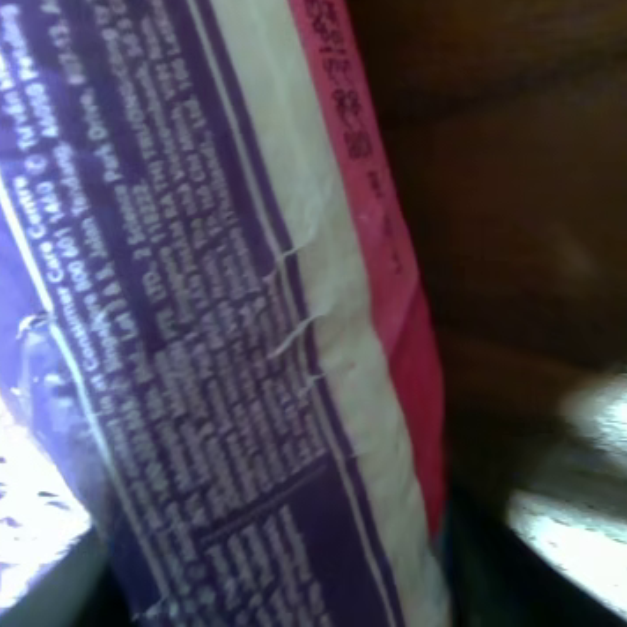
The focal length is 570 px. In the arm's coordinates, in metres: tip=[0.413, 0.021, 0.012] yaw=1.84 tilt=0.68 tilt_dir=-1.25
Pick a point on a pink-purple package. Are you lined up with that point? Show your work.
Pink-purple package: at (97, 310)
Spot straight below the gripper: (358, 441)
Offset right in the image ≈ -0.002 m
Offset up in the image ≈ 0.048 m
Image right, in the arm's axes = (cos(yaw), sin(yaw)) = (cos(1.84), sin(1.84)) = (-0.266, 0.964)
Image up, in the arm's axes = (-sin(yaw), cos(yaw)) = (-0.964, -0.266)
Move = offset right × image right + offset up × image up = -0.002 × (-0.266, 0.964) + 0.048 × (-0.964, -0.266) = (-0.046, -0.015) m
New position = tip + move = (0.413, 0.021) + (-0.046, -0.015) = (0.367, 0.006) m
Length of the move = √((-0.046)² + (-0.015)²) = 0.048 m
Lined up (within 0.02 m)? 0.048 ≥ 0.02, so no
